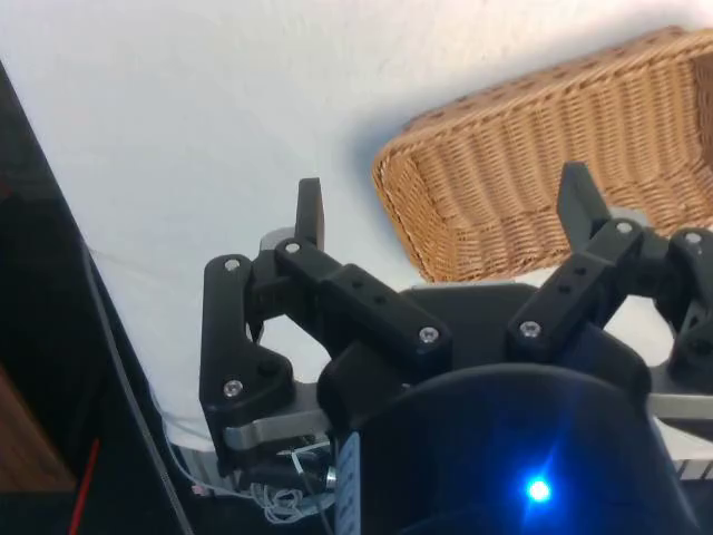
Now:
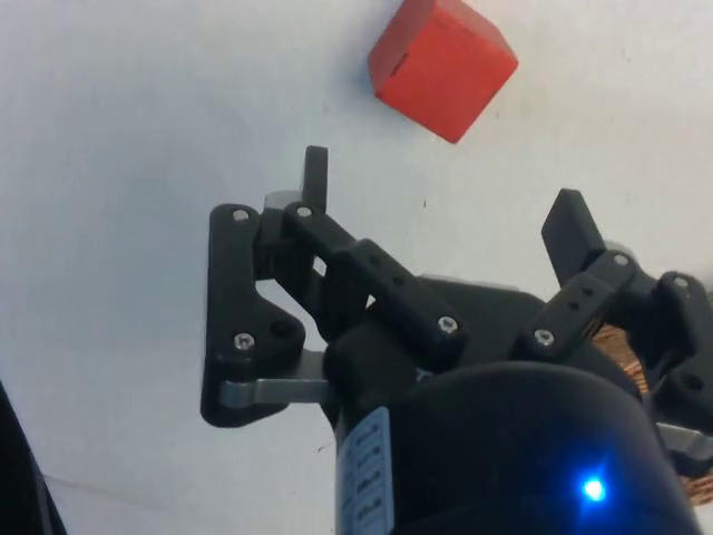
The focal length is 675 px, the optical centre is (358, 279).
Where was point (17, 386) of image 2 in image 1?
[57, 158]
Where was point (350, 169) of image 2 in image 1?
out of view
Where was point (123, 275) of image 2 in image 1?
[126, 44]
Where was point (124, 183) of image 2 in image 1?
out of view
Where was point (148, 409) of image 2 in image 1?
[164, 179]
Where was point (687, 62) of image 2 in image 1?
out of view
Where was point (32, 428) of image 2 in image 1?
[75, 200]
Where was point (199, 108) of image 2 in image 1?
out of view
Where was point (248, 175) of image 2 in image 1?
out of view
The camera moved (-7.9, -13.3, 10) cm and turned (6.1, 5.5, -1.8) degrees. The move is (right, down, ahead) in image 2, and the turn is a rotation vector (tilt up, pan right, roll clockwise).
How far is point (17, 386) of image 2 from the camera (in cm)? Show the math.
Same point in image 1: (57, 158)
Lens distortion: small
With the camera's turn undone = (57, 158) rotated by (-6.1, -5.5, 1.8) degrees = (-16, 216)
Shift in y = 216 - 386 = -170 px
Pixels from centre = 216 - 279 = -63 px
Depth = (focal length × move down - pixels from centre × move ahead) / shift = (675 × (-13.3) - (-63) × 10) / (-170) = (-8977.5 - (-630)) / (-170) = -8347.5 / (-170) = 49.1 cm
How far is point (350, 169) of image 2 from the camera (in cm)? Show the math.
Same point in image 1: out of view, so can't triangulate
Depth ≈ 39.8 cm
